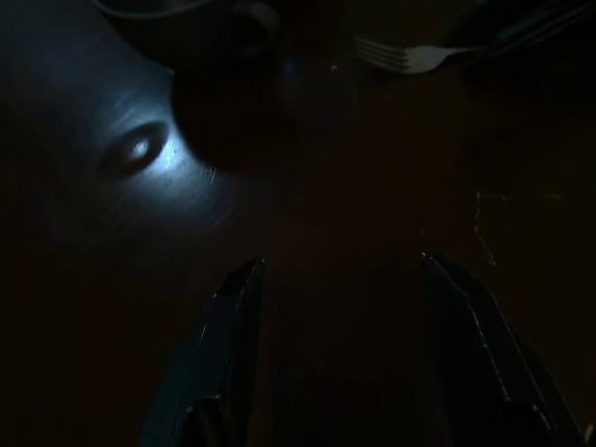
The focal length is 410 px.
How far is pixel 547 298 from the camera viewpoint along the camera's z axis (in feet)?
0.533

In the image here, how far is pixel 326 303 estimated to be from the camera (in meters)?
0.171

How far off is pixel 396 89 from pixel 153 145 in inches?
5.69

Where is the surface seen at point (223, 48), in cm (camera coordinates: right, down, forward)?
(-4.3, -10.2, 23.8)

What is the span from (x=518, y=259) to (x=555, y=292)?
1.9 cm

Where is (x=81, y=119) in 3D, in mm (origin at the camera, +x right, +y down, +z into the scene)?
(-138, -67, 263)

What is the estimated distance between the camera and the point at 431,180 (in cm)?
19.8

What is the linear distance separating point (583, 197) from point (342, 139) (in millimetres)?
118

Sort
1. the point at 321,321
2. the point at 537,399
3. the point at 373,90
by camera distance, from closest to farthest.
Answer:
the point at 537,399, the point at 321,321, the point at 373,90

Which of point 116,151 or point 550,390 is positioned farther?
point 116,151

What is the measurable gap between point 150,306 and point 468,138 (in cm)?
17.7

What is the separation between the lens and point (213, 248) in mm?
197

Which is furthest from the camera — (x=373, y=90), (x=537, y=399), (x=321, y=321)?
(x=373, y=90)

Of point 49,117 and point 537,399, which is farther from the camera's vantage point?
point 49,117

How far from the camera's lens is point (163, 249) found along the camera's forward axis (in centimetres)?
20.2

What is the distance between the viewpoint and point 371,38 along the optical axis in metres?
0.257

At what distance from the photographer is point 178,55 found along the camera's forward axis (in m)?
0.237

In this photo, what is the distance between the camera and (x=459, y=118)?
0.216 m

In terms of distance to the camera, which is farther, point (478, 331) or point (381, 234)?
point (381, 234)

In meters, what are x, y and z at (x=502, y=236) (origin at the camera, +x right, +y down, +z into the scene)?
(0.090, 0.006, 0.179)

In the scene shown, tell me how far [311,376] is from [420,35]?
0.213 m

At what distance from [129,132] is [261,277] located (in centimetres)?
18.5

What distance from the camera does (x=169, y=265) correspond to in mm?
197
